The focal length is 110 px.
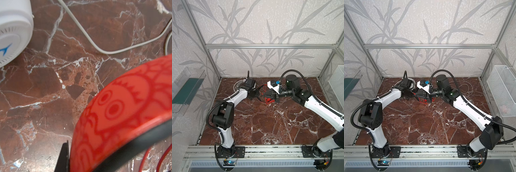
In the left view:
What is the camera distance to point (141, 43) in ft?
0.810

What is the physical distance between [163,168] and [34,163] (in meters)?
0.278

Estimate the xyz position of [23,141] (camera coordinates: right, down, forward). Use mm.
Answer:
(-90, 75, 152)

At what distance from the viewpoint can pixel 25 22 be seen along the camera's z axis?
94 mm

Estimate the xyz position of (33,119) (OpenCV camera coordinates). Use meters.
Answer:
(-0.078, 0.046, 0.158)

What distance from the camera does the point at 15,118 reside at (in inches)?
5.81

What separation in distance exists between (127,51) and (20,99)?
0.209 m

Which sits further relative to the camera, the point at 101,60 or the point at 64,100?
the point at 101,60

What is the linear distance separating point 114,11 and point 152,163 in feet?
0.986

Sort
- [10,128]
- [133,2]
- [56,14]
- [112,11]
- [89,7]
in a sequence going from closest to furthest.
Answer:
1. [10,128]
2. [56,14]
3. [89,7]
4. [112,11]
5. [133,2]

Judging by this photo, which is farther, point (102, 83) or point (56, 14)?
point (102, 83)

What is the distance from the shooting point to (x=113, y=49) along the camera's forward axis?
0.220 metres

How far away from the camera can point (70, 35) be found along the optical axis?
0.183 m

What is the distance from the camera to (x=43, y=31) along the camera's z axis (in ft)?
0.543

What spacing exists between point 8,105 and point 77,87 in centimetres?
10.6

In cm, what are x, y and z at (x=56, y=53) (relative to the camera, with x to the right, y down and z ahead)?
(-4.7, -4.8, 17.4)

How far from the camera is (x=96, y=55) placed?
20.4 cm

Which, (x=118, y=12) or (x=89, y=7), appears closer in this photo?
(x=89, y=7)

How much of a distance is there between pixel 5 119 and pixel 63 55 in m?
0.121

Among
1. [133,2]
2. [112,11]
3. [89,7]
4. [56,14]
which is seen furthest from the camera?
[133,2]

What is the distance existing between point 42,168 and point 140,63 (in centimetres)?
25.2

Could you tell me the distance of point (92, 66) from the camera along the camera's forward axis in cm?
20.1

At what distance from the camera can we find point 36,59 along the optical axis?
6.33 inches
